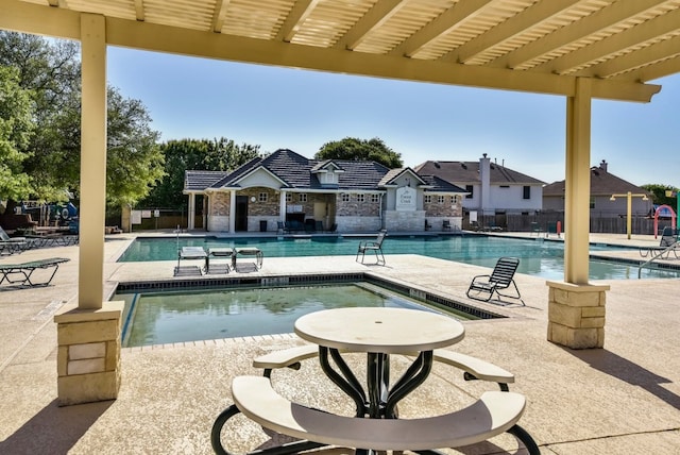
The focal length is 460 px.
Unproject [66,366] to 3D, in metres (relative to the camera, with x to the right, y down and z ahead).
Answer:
(-2.05, 1.04, 3.42)

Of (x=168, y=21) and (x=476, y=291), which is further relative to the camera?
(x=476, y=291)

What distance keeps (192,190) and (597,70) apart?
26.2 metres

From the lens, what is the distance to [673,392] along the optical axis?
3.80 meters

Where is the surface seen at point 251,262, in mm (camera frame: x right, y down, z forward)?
(-2595, 1010, 13383)

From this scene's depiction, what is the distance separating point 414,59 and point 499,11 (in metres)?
0.97

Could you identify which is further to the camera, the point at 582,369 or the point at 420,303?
the point at 420,303

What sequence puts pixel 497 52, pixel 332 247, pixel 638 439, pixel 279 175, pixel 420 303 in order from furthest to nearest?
pixel 279 175 → pixel 332 247 → pixel 420 303 → pixel 497 52 → pixel 638 439

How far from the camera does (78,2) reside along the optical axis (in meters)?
3.36

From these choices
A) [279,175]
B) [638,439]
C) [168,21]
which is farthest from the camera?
[279,175]

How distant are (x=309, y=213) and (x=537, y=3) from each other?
25886mm

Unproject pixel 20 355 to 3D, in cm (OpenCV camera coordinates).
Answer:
(-321, 129, 460)

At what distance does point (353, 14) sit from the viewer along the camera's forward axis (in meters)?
3.65

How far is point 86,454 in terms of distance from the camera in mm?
2721

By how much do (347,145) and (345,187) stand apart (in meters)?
21.0

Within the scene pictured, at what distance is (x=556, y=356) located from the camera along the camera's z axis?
4.68 meters

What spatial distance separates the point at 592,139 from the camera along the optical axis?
195 inches

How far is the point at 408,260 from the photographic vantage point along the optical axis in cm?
1421

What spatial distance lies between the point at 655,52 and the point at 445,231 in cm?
2710

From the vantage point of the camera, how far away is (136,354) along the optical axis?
15.3 ft

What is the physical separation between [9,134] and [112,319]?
14265mm

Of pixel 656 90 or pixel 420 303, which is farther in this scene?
pixel 420 303

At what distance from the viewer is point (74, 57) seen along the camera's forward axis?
22.4 meters
